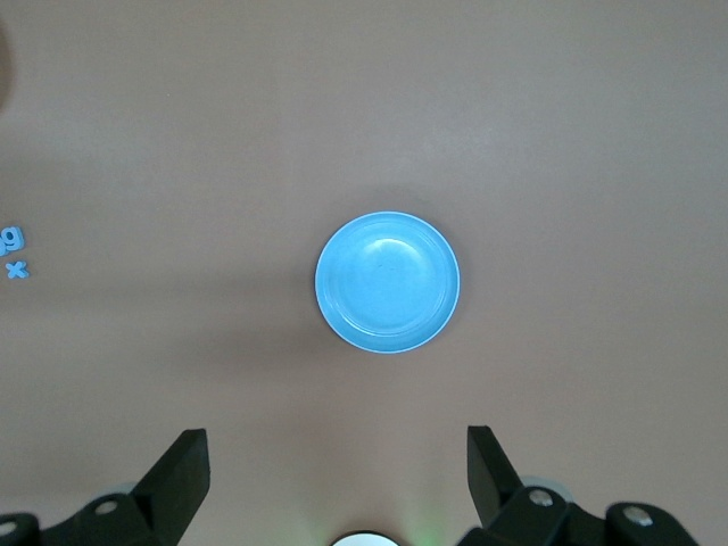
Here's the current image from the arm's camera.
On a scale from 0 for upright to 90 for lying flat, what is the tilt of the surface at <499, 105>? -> 90 degrees
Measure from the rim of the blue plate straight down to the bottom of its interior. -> 18 mm
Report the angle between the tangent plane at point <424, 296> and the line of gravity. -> 80 degrees
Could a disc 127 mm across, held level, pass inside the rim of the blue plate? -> yes
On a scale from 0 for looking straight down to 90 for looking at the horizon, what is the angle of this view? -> 10 degrees
